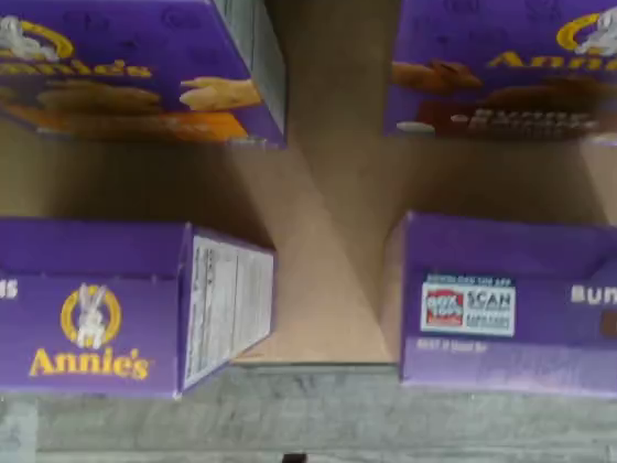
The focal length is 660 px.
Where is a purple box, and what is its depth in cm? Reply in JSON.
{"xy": [126, 309], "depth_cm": 17.8}
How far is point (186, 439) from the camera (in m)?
0.435
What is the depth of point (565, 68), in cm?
25.7
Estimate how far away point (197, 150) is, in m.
0.382
